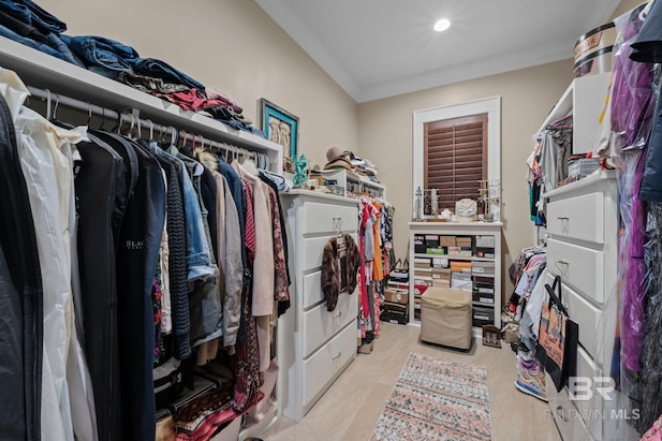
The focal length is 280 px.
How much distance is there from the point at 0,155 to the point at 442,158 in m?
3.46

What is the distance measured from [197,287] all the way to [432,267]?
2.58m

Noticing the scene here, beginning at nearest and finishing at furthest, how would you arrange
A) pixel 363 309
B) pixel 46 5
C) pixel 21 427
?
1. pixel 21 427
2. pixel 46 5
3. pixel 363 309

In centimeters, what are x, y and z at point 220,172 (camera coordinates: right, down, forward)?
(-47, -20, 117)

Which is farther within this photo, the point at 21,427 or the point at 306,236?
the point at 306,236

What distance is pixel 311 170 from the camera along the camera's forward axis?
104 inches

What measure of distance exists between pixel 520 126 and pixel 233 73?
2.86m

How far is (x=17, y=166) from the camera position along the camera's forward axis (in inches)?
21.5

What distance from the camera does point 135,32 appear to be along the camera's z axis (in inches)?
53.6

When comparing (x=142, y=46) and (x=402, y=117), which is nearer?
(x=142, y=46)

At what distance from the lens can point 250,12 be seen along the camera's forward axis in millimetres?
1984

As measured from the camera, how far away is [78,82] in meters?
0.84

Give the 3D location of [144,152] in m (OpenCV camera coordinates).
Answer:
(-0.57, -0.21, 0.85)

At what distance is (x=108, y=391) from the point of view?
705 millimetres

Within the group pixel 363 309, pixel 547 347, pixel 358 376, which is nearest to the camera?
pixel 547 347

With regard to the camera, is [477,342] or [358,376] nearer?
[358,376]

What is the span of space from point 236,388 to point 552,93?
3685mm

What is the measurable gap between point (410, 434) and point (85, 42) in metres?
2.24

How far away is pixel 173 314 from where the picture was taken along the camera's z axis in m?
0.89

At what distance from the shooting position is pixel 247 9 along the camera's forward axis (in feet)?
6.41

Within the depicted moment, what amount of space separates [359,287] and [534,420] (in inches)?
54.9

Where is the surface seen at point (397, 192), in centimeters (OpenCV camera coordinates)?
(86, -36, 355)

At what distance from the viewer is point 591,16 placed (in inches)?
89.1
